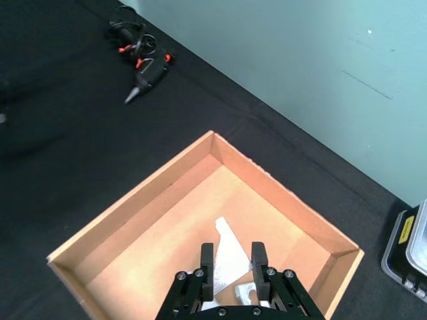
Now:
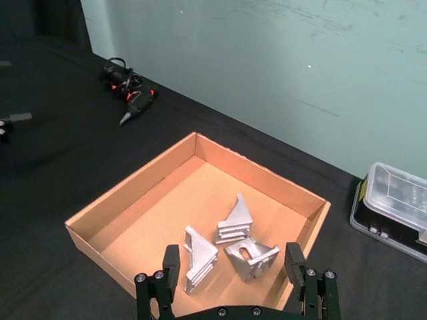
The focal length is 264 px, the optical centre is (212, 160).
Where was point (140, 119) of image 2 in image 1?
[150, 95]
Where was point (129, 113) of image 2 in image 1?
[137, 89]
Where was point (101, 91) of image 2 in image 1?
[107, 49]
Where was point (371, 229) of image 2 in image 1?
[407, 283]
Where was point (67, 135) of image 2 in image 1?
[63, 113]
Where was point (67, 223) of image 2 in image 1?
[50, 256]
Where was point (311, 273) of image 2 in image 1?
on the gripper
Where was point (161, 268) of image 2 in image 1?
[156, 307]
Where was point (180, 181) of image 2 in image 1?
[189, 189]
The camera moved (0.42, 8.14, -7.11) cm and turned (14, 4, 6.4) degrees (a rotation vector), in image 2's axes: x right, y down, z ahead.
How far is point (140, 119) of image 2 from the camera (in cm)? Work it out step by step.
Same point in image 1: (150, 95)
Lens distortion: small
With the camera's turn undone = (150, 95) rotated by (-14, -4, -6.4) degrees = (129, 168)
Disparity in y = 168 − 119 = 49 px
Pixels from centre = 168 − 160 = 8 px
Depth = (focal length × move down − pixels from centre × move ahead) / disparity = (264 × 8.14 − 8 × (-7.11)) / 49 = (2148.96 − (-56.88)) / 49 = 2205.84 / 49 = 45.0 cm
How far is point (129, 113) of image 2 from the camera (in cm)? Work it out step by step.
Same point in image 1: (137, 89)
Lens distortion: small
With the camera's turn undone = (137, 89) rotated by (-14, -4, -6.4) degrees = (115, 164)
Disparity in y = 164 − 113 = 51 px
Pixels from centre = 164 − 160 = 4 px
Depth = (focal length × move down − pixels from centre × move ahead) / disparity = (264 × 8.14 − 4 × (-7.11)) / 51 = (2148.96 − (-28.44)) / 51 = 2177.4 / 51 = 42.7 cm
